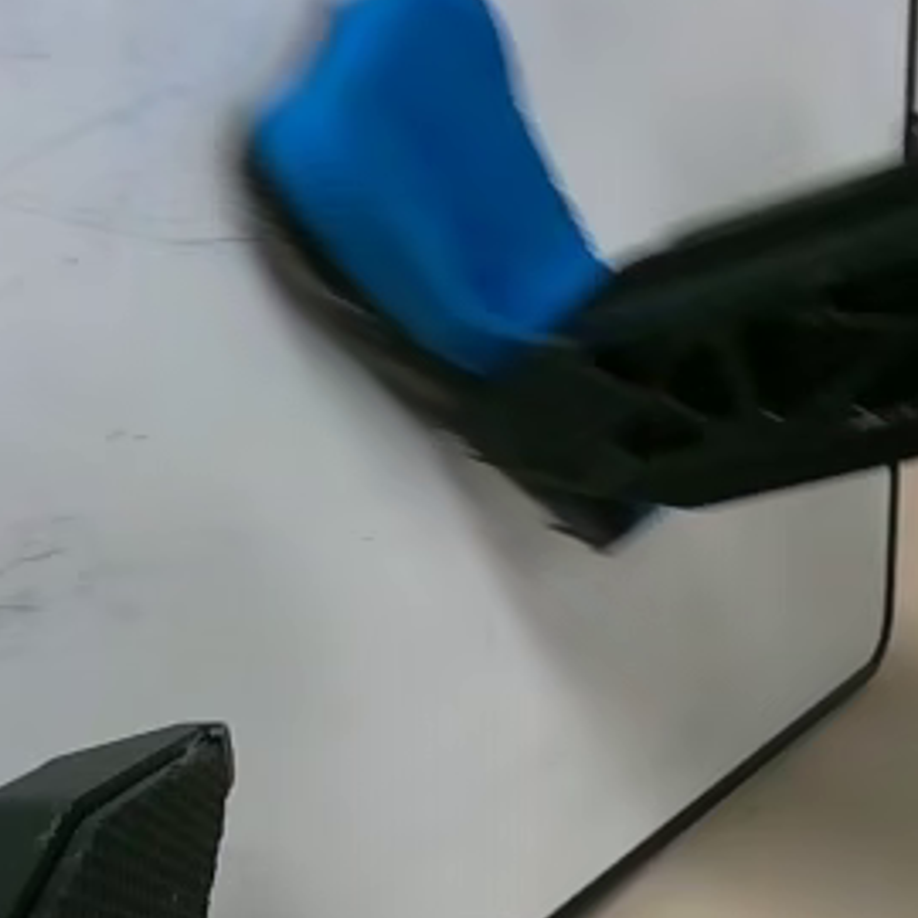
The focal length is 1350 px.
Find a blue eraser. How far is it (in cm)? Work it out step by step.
Position in the image: (399, 154)
Endpoints: (328, 22), (545, 339)
Apparent span = sqrt((545 - 328)**2 + (339 - 22)**2) = 384 px
True span ~ 4.0 cm
Depth = focal length * true span / apparent span = 1350 * 4.0 / 384 = 14.1 cm
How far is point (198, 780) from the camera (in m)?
0.100
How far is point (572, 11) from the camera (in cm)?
17.1
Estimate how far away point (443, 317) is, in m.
0.146
